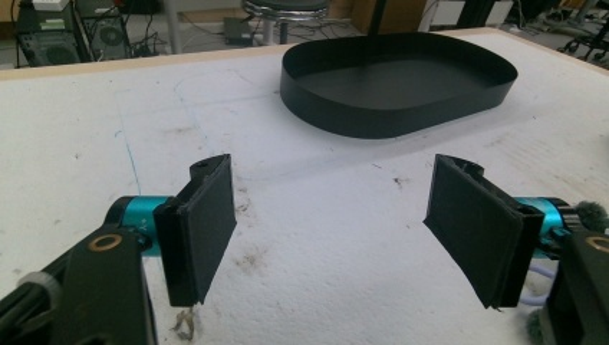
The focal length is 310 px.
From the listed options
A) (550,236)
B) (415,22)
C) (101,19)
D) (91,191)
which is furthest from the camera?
(415,22)

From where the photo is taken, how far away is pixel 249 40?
6.778 feet

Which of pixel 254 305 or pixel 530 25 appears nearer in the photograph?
pixel 254 305

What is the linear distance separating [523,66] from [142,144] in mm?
527

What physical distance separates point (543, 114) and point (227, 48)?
6.308 feet

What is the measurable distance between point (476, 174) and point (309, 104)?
197 millimetres

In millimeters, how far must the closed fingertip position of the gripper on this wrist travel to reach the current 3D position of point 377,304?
84

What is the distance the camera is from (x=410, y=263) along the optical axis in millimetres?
184

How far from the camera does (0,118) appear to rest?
24.3 cm

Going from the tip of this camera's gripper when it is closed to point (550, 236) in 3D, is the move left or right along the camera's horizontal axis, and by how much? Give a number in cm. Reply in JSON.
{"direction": "right", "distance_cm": 5.0}

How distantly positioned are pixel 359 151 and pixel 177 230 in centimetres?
20.5

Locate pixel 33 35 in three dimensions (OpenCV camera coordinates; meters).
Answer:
(-0.913, -0.462, 1.043)

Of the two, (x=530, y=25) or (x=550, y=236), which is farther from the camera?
(x=530, y=25)

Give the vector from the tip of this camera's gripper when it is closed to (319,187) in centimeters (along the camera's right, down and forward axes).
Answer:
(0.1, 0.3, 11.0)

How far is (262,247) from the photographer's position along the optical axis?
18.1 cm

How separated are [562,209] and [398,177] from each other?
16.3 centimetres

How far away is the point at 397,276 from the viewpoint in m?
0.177

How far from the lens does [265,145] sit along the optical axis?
25.2cm

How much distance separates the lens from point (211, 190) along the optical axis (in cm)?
8.8

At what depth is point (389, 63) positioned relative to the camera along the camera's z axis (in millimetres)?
410

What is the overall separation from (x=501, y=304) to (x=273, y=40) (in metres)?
2.279

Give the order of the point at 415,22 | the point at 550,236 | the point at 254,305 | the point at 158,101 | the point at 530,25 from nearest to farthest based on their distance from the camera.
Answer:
the point at 550,236 < the point at 254,305 < the point at 158,101 < the point at 415,22 < the point at 530,25

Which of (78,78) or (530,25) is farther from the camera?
(530,25)

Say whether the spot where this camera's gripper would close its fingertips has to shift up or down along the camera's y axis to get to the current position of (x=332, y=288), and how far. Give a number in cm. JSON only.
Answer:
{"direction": "down", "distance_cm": 5.5}

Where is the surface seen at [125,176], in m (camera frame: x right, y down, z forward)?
(-0.122, 0.002, 0.211)

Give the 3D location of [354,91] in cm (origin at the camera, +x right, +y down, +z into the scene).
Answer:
(5.4, -8.9, 34.1)

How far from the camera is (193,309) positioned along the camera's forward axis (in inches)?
5.94
